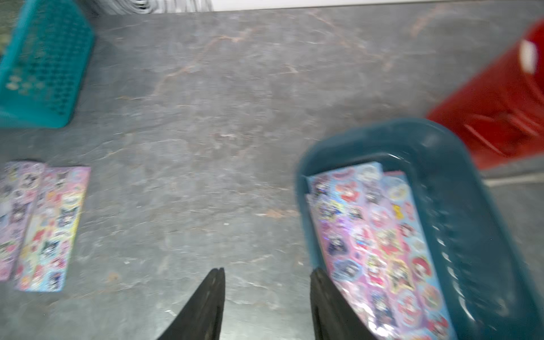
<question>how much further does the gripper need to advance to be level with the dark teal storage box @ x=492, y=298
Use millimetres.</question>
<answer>41</answer>
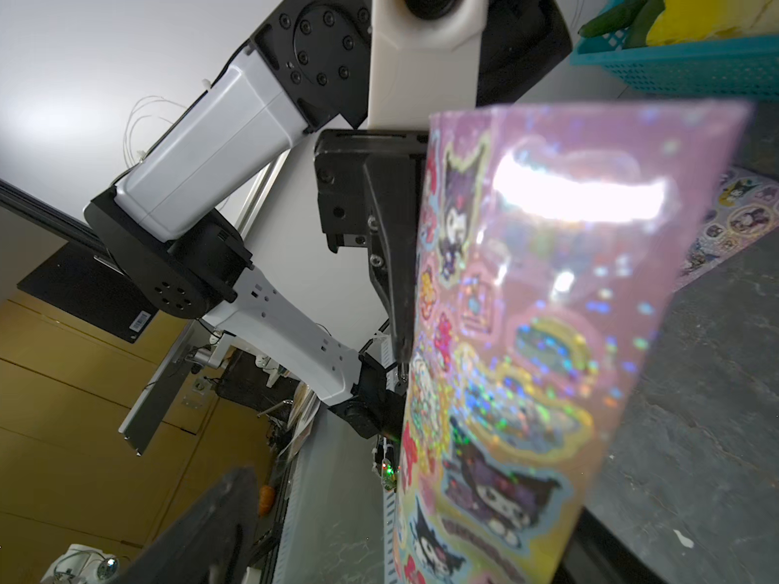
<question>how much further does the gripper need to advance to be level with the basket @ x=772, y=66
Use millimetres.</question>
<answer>251</answer>
